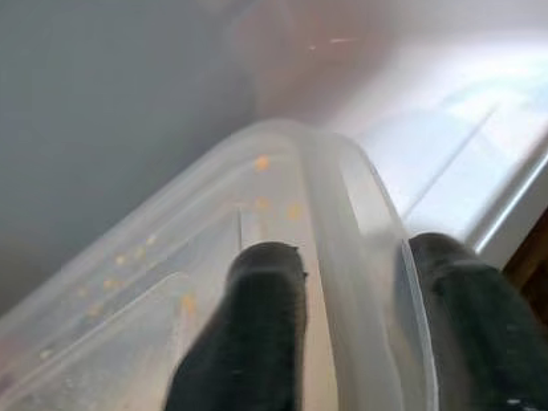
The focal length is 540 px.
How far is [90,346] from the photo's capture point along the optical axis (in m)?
0.192

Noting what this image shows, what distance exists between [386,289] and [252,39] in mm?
293

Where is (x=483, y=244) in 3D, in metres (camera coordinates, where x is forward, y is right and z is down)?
(0.213, 0.086, 0.016)

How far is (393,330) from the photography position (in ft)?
0.282

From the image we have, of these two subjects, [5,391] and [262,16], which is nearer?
[5,391]

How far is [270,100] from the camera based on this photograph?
37.0cm

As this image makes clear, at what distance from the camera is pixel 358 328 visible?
0.294 feet

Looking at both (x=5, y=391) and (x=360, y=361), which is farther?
(x=5, y=391)

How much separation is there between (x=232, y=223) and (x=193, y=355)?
0.090 metres

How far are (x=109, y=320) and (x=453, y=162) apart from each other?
163 mm

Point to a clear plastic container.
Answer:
(92, 352)

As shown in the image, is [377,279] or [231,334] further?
[377,279]

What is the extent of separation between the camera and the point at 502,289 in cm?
7.2

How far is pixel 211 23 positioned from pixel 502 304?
12.14 inches

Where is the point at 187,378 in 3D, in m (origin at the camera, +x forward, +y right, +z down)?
(0.065, -0.010, 0.021)

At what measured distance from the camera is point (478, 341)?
0.064 m

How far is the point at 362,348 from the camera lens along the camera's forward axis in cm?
8.8

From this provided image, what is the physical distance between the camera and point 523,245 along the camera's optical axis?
25.1 centimetres
